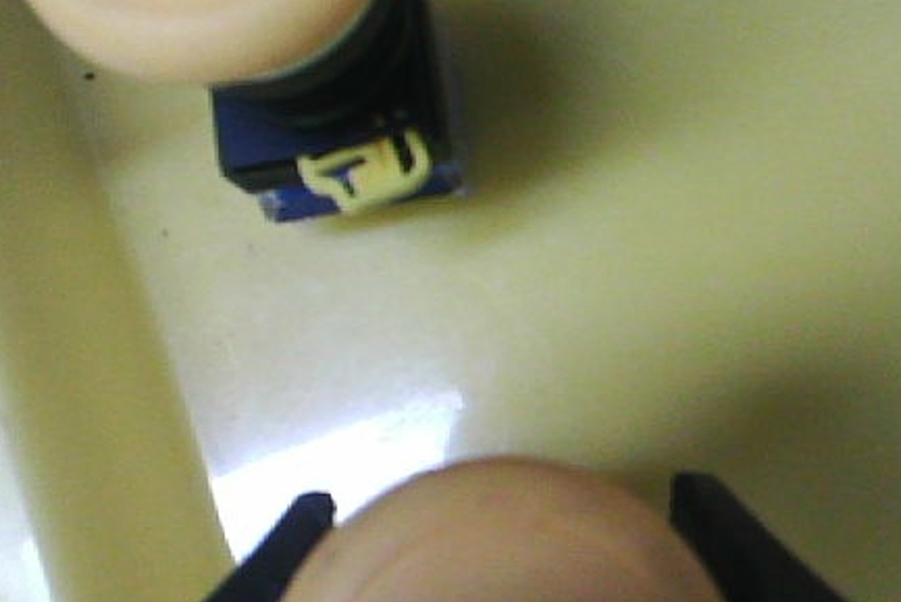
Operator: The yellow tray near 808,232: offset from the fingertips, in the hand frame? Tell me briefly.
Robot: Looks like 1.8 inches right, 0.9 inches up and 2.1 inches forward.
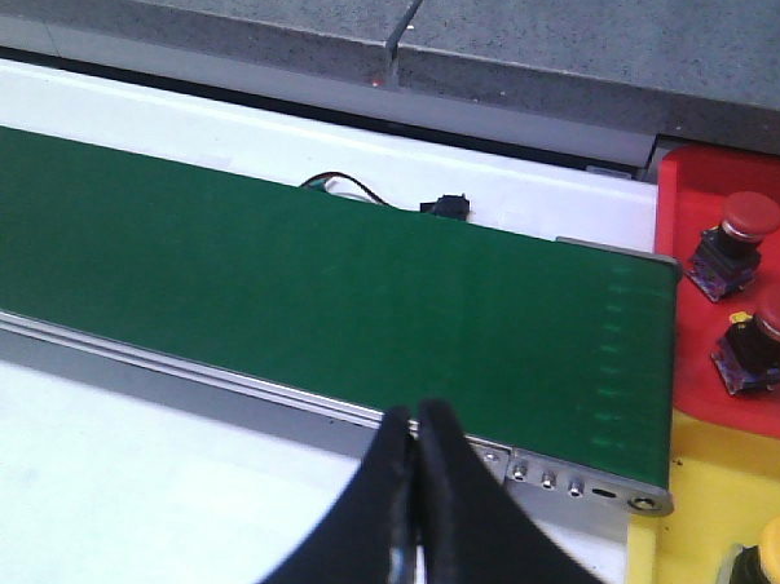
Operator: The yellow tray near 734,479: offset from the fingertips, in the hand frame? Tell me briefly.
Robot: Looks like 7.3 inches right, 6.8 inches down and 8.6 inches forward.
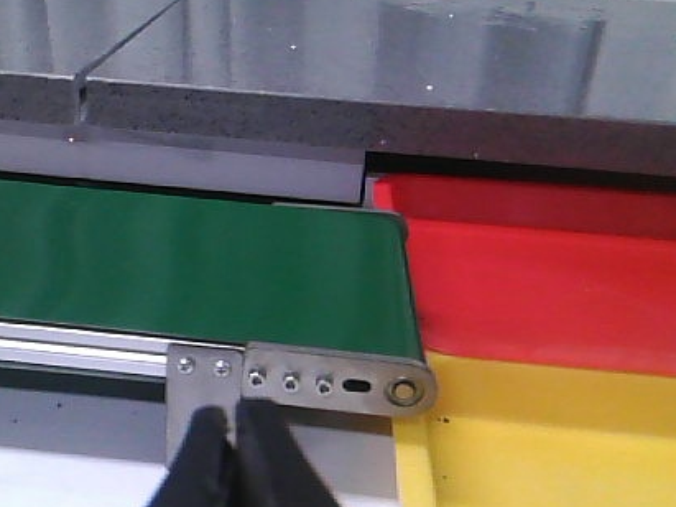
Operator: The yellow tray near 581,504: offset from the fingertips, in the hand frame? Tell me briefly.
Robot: Looks like 5.9 inches right, 6.3 inches down and 7.8 inches forward.
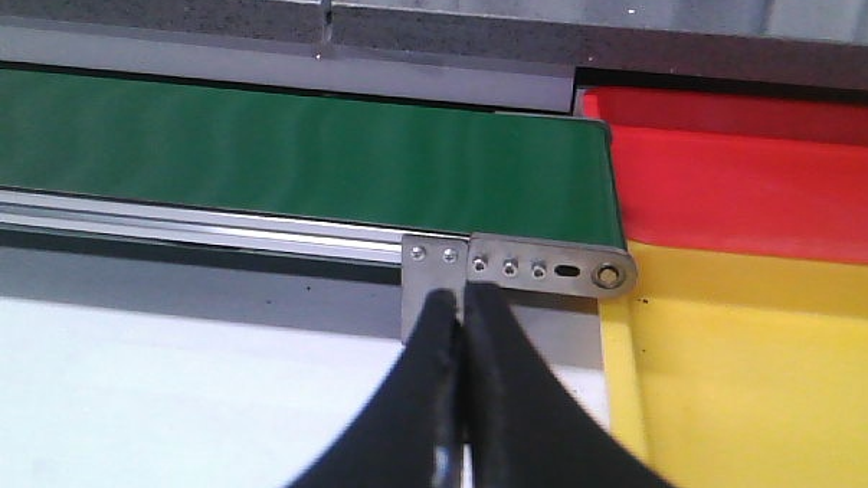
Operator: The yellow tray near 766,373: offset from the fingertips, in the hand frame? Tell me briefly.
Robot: Looks like 6.0 inches right, 6.4 inches down and 7.9 inches forward.
